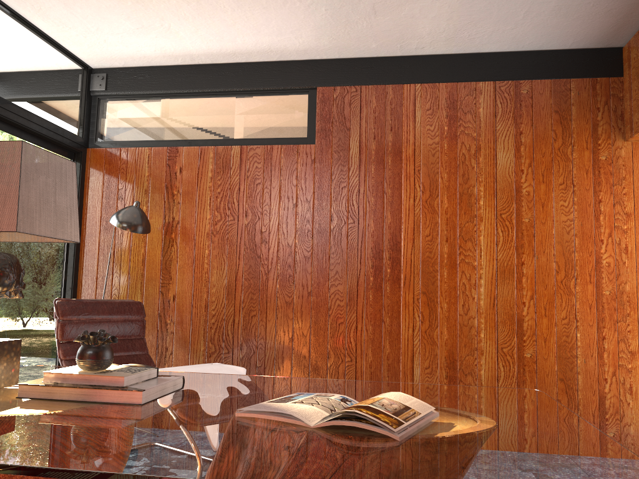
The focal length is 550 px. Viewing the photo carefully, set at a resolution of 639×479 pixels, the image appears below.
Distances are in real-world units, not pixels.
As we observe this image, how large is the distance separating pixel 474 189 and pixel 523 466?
2.77 m

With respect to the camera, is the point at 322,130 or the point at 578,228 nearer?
the point at 578,228

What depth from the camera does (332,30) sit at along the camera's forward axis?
135 inches

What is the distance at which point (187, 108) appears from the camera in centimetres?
400

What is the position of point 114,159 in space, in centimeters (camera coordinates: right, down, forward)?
(-148, -58, 400)

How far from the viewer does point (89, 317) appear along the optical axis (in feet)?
10.6

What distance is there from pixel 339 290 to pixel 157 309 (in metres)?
1.27

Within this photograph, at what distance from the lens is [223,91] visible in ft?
13.0

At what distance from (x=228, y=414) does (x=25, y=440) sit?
45 centimetres

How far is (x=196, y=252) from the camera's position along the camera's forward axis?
12.6ft

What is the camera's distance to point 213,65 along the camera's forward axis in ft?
13.0

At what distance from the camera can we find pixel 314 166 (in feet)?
12.4

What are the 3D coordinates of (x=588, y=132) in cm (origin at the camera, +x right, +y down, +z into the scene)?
(171, -68, 353)

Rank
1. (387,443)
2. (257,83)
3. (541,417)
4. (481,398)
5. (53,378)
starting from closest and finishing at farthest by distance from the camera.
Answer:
(387,443) → (541,417) → (53,378) → (481,398) → (257,83)

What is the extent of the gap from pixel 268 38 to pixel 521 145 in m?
1.77

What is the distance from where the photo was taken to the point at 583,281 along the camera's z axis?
3439 millimetres

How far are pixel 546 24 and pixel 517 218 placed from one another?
3.86 ft

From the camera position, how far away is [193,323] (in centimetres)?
379

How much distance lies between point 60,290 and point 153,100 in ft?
4.93

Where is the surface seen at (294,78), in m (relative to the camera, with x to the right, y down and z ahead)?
(-0.17, -1.12, 3.86)

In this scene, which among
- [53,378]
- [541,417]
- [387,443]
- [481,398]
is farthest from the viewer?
[481,398]

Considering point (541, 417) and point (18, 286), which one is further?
point (18, 286)

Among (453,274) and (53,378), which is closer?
(53,378)
